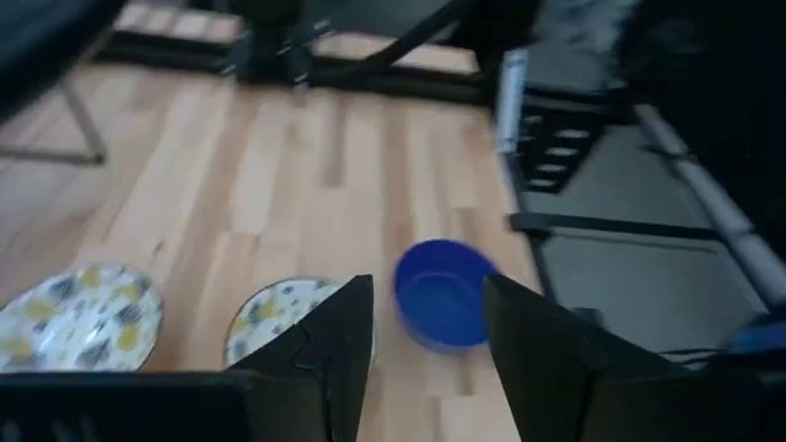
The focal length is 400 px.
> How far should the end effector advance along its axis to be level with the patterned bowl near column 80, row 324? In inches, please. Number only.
7.6
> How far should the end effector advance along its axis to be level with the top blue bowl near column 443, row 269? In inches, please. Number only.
12.1
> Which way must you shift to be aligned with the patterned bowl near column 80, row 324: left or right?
left
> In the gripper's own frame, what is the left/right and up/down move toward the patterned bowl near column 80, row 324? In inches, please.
left: 11.2, then down: 5.6
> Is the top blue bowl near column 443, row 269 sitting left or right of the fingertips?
right
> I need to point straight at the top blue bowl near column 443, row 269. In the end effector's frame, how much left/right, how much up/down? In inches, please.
right: 1.7, then down: 5.7
